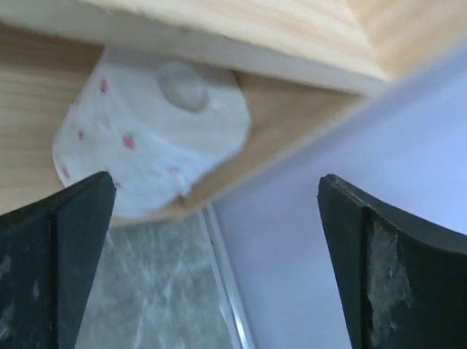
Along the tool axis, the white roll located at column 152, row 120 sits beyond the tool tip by 0.06 m.
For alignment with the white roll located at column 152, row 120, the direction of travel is left.
